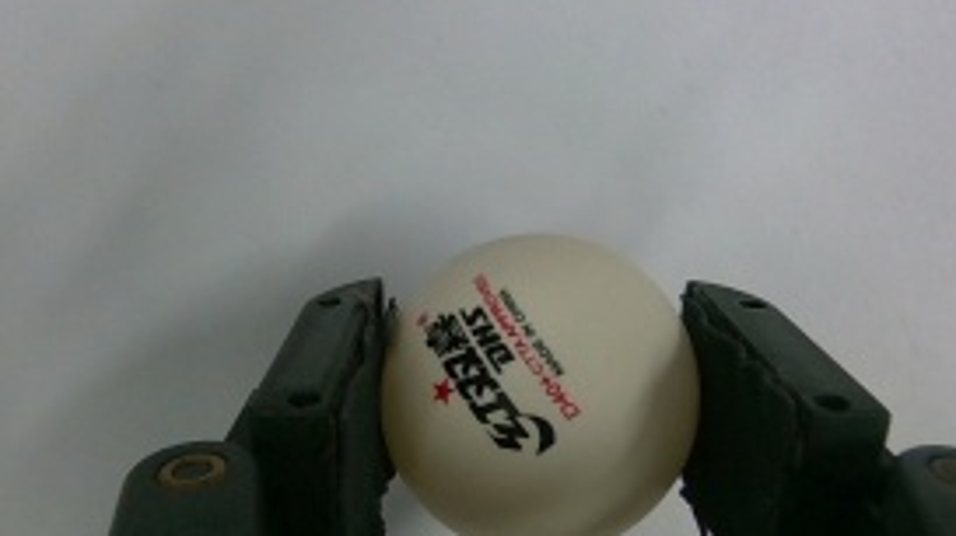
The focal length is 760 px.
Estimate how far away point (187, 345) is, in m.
0.13
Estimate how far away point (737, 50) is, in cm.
13.8
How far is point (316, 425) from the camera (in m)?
0.07
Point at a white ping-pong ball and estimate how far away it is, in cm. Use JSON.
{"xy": [541, 376], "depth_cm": 7.3}
